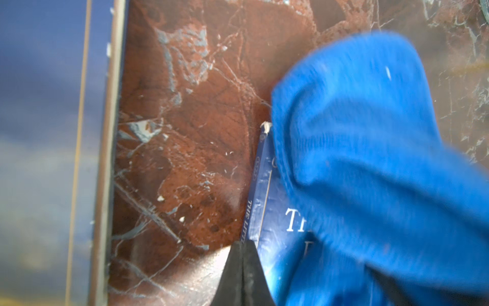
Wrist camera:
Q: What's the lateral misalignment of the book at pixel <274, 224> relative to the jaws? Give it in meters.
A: Approximately 0.019 meters to the right.
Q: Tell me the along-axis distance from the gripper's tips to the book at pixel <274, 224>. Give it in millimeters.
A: 12 millimeters in the pointing direction.
